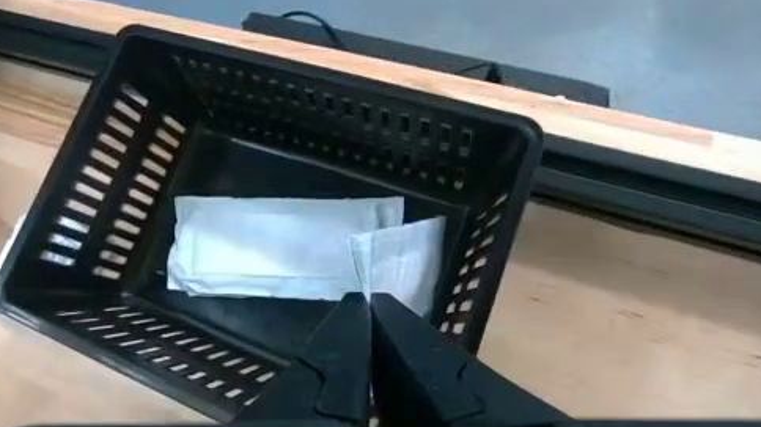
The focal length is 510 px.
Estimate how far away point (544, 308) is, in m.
0.17
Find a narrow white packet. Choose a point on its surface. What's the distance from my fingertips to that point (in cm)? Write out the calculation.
Where the fingertips would meet: pixel (374, 311), depth ≈ 10.9 cm
Narrow white packet: pixel (395, 253), depth ≈ 17.9 cm
Forward = object depth - fingertip depth = 17.9 - 10.9 = 7.0 cm
Right of the fingertips ≈ 1.4 cm
Down from the fingertips ≈ -0.8 cm
Total distance = √(forward² + right² + down²) = √(7.0² + 1.4² + (-0.8)²) = 7.2 cm
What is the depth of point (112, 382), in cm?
20.5
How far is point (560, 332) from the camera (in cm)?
17.1
